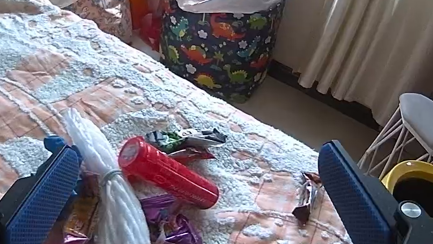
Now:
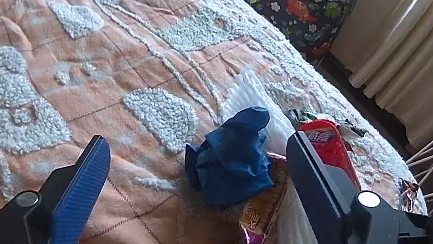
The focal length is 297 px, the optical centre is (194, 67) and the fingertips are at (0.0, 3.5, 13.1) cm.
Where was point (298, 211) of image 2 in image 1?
[107, 216]
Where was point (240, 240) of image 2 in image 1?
[62, 241]
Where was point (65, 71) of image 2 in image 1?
out of view
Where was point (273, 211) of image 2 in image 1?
[92, 218]
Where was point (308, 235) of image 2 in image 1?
[117, 236]
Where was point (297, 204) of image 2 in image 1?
[107, 211]
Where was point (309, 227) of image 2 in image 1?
[123, 229]
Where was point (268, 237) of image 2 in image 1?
[91, 239]
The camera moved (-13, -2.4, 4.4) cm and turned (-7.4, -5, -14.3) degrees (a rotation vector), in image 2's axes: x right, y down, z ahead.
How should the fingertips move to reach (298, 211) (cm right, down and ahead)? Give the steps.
Same point in image 1: (107, 216)
Lens distortion: too large to triangulate
Depth ≈ 15.7 cm
Right of the camera ≈ 6.3 cm
Down from the camera ≈ 8.7 cm
Offset = (right, down, depth) - fingertips = (6.3, 8.7, 15.7) - (0.0, 3.5, 13.1) = (6.3, 5.2, 2.6) cm
Would the fingertips close on that exact spot? no
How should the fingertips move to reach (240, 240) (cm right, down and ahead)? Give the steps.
Same point in image 1: (62, 241)
Lens distortion: too large to triangulate
Depth ≈ 15.1 cm
Right of the camera ≈ 2.7 cm
Down from the camera ≈ 10.1 cm
Offset = (right, down, depth) - fingertips = (2.7, 10.1, 15.1) - (0.0, 3.5, 13.1) = (2.7, 6.6, 2.0) cm
Would the fingertips close on that exact spot? no
